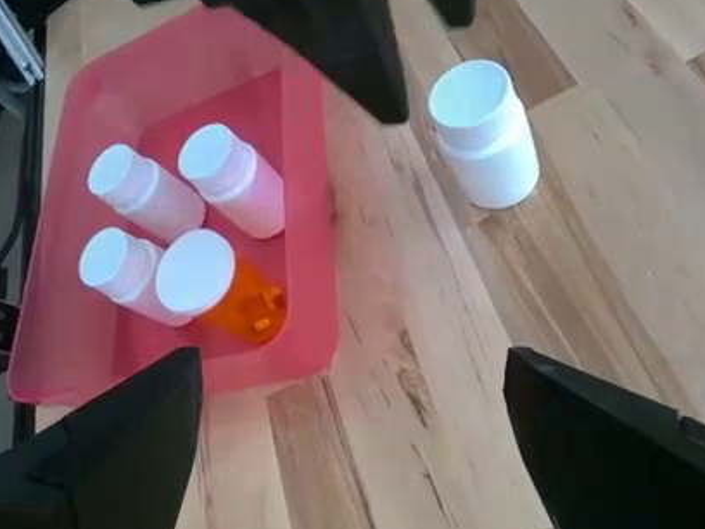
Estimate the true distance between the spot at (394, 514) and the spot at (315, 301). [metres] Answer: Measured point to point, the spot at (394, 514) and the spot at (315, 301) are 0.105m apart.
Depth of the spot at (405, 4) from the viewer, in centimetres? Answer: Measured from the camera, the spot at (405, 4) is 38.7cm away.
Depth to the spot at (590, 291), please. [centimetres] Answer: The estimated depth of the spot at (590, 291) from the camera is 26.2cm.
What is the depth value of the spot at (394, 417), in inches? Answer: Along the camera's viewing axis, the spot at (394, 417) is 10.8in out.
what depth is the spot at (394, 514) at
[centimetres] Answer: The z-distance from the camera to the spot at (394, 514) is 25.6cm.
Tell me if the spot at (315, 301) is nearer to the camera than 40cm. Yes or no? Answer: yes
